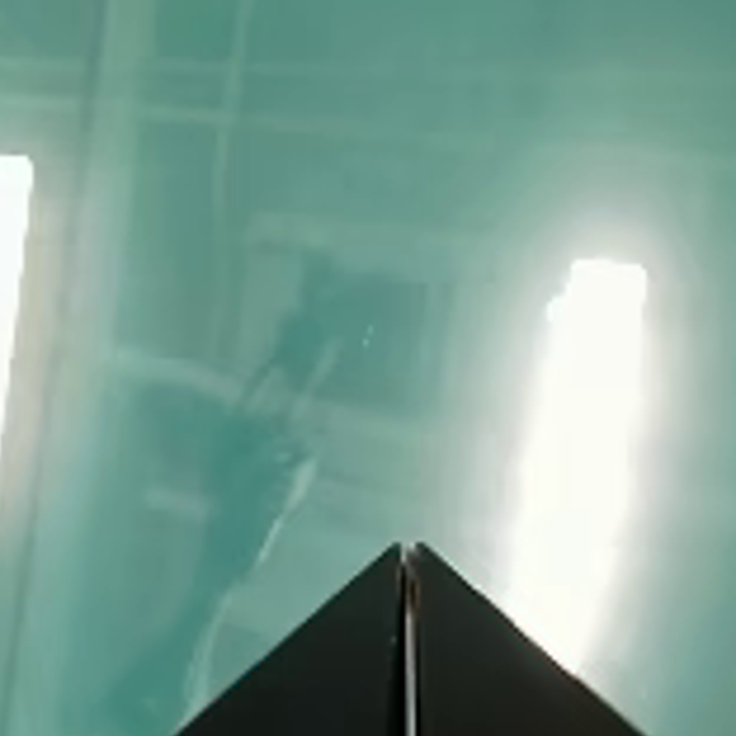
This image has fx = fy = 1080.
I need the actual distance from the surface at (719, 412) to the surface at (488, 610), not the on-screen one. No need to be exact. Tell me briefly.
The estimated distance from the surface at (488, 610) to the surface at (719, 412) is 28 centimetres.

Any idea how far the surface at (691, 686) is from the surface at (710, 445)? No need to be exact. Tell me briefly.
The distance from the surface at (691, 686) to the surface at (710, 445) is 9 centimetres.

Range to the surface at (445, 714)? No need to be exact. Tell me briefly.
The surface at (445, 714) sits 12 centimetres from the camera.

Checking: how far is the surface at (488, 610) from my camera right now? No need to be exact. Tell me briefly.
From the lens, the surface at (488, 610) is about 14 centimetres away.

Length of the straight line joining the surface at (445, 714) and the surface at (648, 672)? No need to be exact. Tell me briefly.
The distance from the surface at (445, 714) to the surface at (648, 672) is 31 centimetres.

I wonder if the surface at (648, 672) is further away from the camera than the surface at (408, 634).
yep

